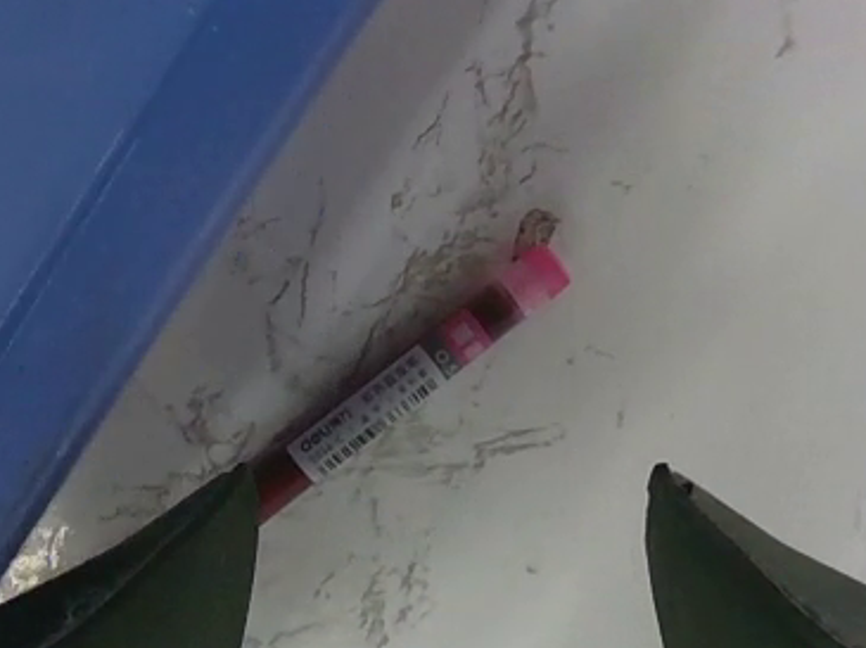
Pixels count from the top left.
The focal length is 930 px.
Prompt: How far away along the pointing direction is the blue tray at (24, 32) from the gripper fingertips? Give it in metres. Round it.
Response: 0.05

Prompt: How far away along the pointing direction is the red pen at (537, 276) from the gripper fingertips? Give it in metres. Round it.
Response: 0.04

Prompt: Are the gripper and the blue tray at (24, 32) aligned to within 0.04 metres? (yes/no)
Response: no

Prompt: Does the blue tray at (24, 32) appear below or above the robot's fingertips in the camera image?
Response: above

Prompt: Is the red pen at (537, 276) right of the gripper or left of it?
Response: right

